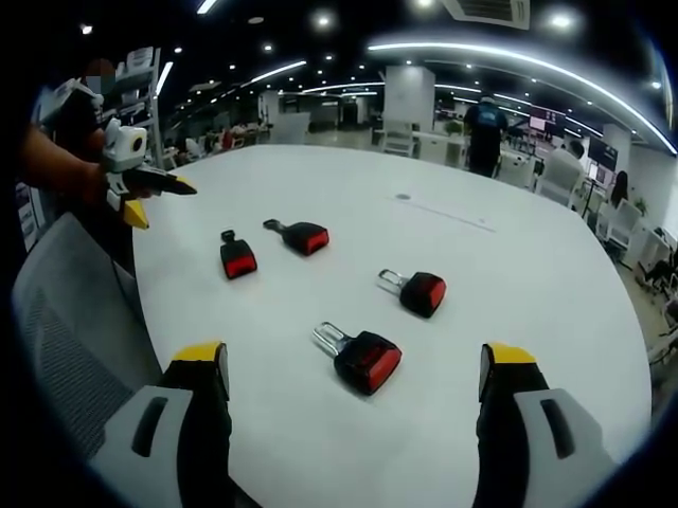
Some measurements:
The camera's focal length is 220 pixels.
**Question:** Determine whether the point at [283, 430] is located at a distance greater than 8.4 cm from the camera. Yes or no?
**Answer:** Yes.

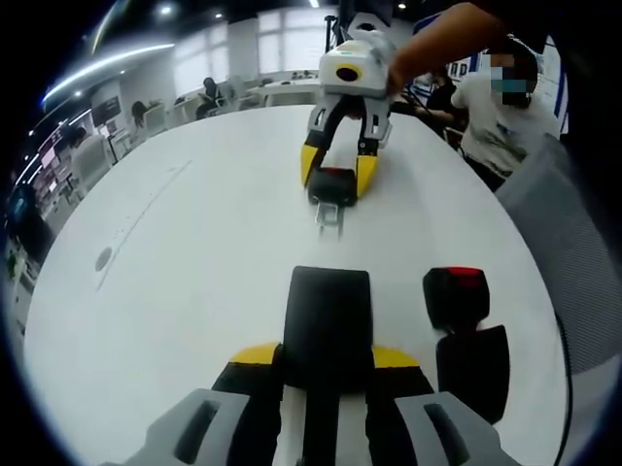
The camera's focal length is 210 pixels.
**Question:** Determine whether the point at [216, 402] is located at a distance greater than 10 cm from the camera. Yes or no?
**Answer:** No.

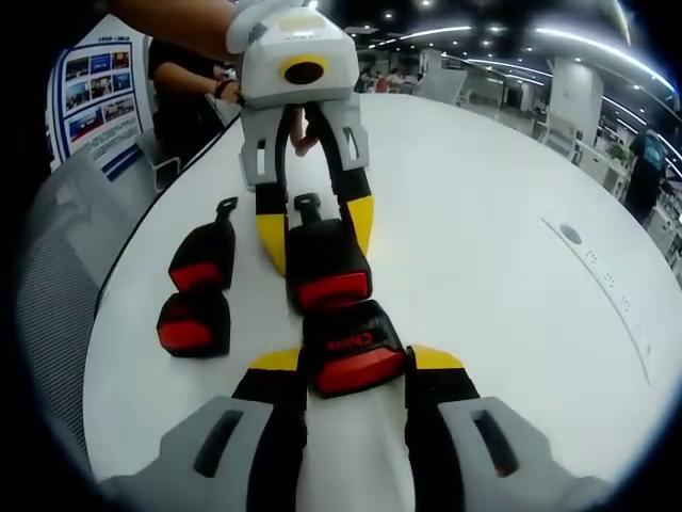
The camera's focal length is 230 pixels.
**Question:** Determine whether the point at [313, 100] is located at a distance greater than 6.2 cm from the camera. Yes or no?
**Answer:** Yes.

